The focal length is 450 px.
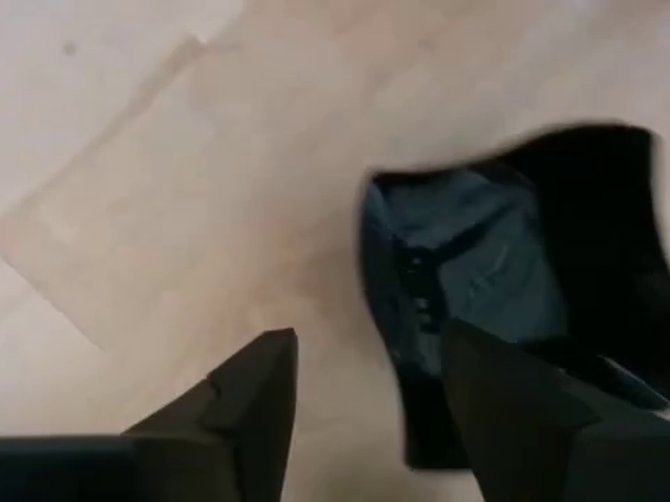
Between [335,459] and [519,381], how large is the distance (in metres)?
0.111

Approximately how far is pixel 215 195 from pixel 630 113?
150 mm

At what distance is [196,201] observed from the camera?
0.146 meters

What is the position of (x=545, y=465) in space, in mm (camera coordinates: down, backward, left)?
(31, -64, -30)

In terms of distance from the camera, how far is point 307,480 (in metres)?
0.163

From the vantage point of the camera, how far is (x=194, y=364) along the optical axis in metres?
0.152

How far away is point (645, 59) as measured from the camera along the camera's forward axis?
163 mm

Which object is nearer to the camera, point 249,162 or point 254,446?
point 254,446

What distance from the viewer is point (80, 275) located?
0.143 meters

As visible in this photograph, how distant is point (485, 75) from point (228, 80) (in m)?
0.086

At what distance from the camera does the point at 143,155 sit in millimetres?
142

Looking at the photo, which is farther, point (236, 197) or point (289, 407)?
point (236, 197)

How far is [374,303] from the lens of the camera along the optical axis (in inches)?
5.26

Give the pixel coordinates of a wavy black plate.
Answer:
(528,265)

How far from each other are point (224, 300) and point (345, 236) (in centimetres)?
4.6

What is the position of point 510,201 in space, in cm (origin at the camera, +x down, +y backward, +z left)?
(-1.5, -13.9, -5.3)

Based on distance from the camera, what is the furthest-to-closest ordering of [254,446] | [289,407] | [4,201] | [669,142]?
[669,142]
[4,201]
[289,407]
[254,446]

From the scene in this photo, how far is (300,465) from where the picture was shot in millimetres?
162
